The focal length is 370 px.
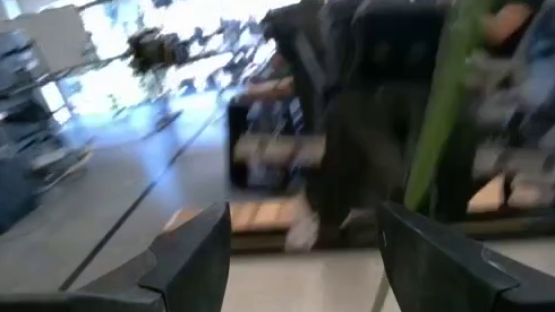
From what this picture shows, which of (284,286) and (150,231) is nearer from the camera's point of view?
(284,286)

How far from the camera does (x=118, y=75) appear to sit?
4698mm

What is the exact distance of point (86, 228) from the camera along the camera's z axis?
106.58 inches

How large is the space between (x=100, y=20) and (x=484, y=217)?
16.337 ft

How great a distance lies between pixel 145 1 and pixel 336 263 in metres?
4.57

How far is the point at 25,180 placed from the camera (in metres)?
3.16

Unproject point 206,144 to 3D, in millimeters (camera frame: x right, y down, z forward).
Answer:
(-734, -123, 3788)

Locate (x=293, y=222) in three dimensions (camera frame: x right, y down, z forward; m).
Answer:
(0.032, 0.131, 0.726)

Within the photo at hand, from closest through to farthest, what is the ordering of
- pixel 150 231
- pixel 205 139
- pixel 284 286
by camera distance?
1. pixel 284 286
2. pixel 150 231
3. pixel 205 139

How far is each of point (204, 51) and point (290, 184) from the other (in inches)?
179.39

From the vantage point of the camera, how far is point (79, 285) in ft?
6.93

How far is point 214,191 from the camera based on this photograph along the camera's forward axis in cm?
282.5

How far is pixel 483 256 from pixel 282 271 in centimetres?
58.7

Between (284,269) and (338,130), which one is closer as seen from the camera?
(338,130)

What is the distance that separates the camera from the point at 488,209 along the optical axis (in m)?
0.63

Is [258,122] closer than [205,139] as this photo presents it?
Yes

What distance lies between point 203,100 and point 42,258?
273.2cm

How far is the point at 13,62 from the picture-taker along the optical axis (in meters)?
3.48

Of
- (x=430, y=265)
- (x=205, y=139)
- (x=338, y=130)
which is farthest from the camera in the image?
(x=205, y=139)

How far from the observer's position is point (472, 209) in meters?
0.64

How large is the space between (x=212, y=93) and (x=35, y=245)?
8.709 feet

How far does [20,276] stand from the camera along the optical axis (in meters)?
2.32

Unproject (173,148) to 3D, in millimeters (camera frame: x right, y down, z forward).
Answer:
(-1095, -78, 3850)
